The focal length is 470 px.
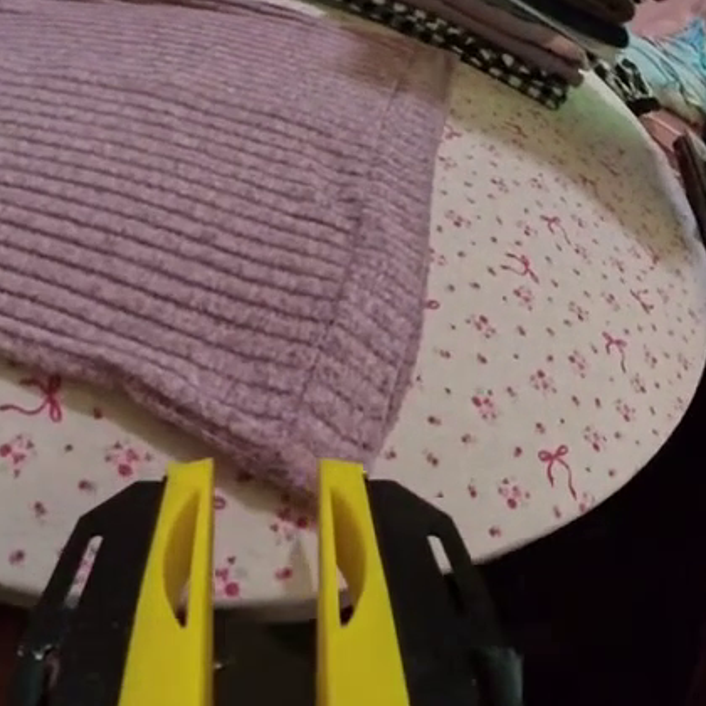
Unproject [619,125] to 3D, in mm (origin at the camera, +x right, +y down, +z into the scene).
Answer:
(471, -413, 741)

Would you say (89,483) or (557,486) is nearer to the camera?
(89,483)

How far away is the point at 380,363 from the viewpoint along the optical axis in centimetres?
28.5

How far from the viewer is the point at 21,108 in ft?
1.084

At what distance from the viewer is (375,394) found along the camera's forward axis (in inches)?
10.83

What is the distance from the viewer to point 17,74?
355mm

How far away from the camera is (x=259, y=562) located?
8.26 inches

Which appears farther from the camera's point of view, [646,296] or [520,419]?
[646,296]

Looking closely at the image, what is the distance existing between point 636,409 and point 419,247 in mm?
220

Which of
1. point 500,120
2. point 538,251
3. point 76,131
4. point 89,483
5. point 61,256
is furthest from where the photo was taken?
point 500,120

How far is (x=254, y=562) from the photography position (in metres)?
0.209

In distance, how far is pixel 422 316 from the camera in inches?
12.84

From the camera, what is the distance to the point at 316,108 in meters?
0.427

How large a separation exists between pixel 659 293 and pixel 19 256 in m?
0.587

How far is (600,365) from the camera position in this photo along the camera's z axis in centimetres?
37.3

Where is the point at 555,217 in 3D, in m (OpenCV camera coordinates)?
(0.206, -0.142, 0.465)

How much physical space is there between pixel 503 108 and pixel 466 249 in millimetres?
320

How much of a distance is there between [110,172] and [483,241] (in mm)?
295

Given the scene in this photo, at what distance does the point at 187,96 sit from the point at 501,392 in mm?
356

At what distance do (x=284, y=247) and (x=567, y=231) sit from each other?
0.304m

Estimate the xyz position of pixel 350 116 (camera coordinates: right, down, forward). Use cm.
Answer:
(0.5, -22.6, 43.6)

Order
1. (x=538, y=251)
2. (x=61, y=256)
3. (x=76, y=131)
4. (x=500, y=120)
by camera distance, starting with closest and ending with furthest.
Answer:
(x=61, y=256)
(x=76, y=131)
(x=538, y=251)
(x=500, y=120)
